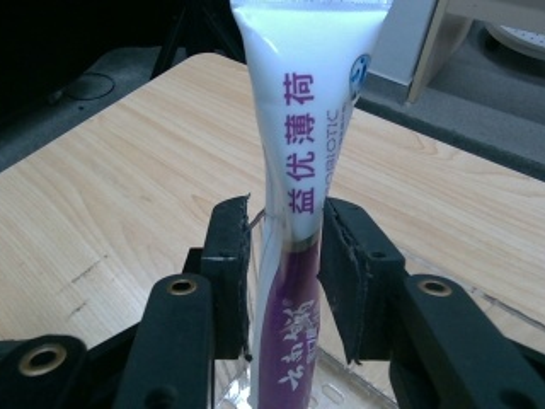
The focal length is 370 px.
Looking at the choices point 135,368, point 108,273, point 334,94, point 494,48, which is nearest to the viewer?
point 135,368

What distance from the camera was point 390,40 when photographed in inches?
49.50

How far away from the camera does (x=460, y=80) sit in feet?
4.715

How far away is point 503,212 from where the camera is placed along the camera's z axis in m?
0.292

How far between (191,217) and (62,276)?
10.0cm

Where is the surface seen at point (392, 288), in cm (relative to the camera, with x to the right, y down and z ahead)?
(2.4, 1.7, 7.6)

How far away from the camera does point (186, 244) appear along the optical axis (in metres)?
0.269

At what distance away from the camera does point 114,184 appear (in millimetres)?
307

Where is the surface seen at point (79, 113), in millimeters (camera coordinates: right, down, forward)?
(-750, -354, 1392)

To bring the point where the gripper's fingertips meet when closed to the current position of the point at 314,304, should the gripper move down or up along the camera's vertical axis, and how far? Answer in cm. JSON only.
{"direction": "down", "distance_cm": 2.5}

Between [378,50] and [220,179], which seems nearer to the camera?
[220,179]

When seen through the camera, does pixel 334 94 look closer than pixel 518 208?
Yes

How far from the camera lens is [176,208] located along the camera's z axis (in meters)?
0.291

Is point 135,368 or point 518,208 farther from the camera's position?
point 518,208

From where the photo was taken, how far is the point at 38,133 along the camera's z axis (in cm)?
131.8

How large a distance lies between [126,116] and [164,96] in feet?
0.155

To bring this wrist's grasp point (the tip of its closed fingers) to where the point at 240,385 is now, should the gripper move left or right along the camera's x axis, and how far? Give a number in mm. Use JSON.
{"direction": "left", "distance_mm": 21}

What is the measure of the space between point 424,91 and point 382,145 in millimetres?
1212

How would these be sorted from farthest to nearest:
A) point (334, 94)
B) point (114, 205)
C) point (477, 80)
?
point (477, 80)
point (114, 205)
point (334, 94)

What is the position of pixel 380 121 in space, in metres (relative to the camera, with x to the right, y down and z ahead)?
(0.104, -0.080, 0.362)

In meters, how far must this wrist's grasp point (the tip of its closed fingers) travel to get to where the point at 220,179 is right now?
0.206

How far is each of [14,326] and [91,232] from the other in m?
0.079

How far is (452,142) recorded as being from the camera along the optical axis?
1.220 meters

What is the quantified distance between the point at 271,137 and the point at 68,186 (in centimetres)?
28.4

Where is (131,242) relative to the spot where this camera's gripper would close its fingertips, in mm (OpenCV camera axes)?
(-108, 22, 158)

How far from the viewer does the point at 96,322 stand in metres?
0.232

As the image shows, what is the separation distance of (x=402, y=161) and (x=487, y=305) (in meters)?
0.136
